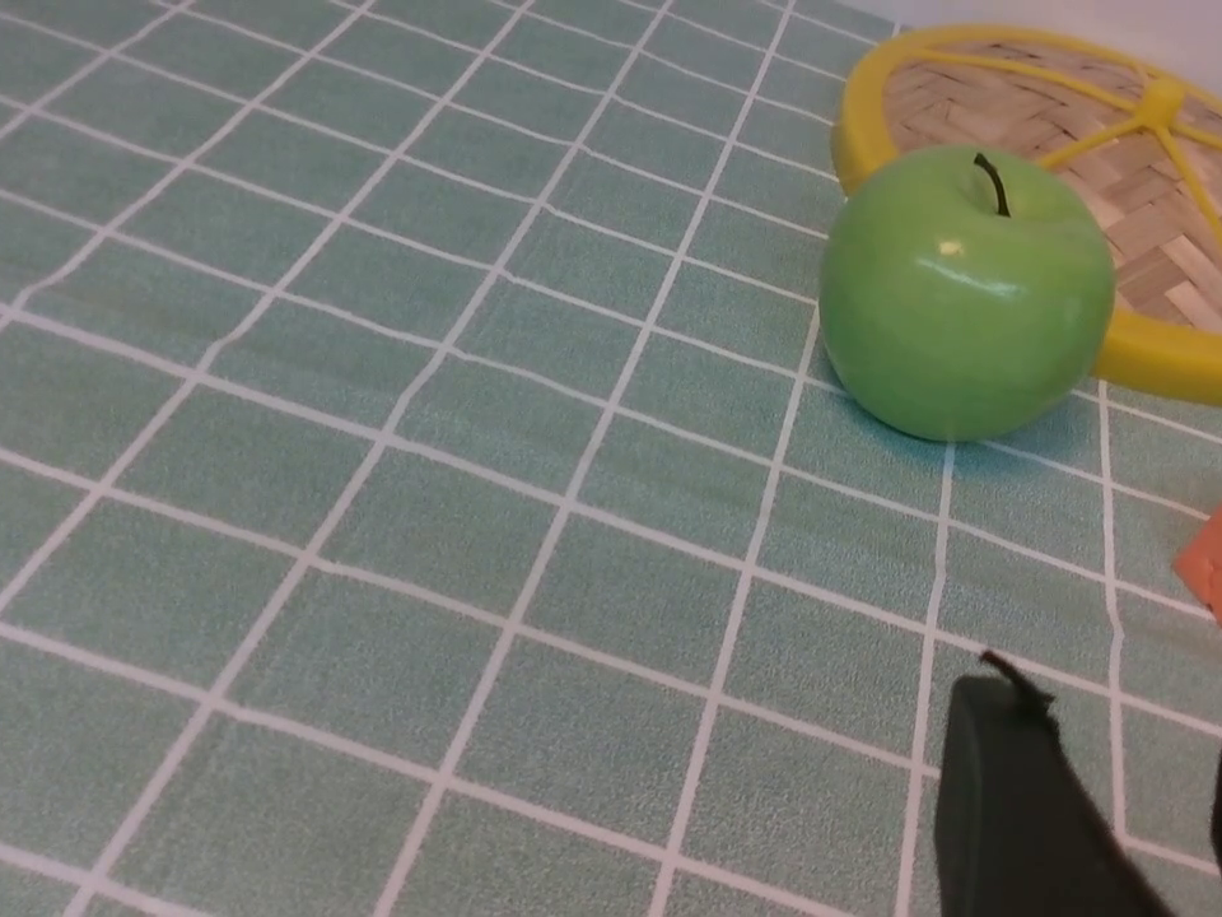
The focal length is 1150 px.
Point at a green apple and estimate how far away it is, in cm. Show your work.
Location: (968, 259)
Edges: (822, 281), (1112, 308)
Size in pixels = sqrt((1112 - 822)**2 + (308 - 281)**2) = 291 px
Physical size ~ 7.7 cm
Depth = focal length * physical size / size in pixels = 1150 * 7.7 / 291 = 30.4 cm
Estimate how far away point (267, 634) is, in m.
0.24
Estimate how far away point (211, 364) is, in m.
0.29
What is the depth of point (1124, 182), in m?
0.41
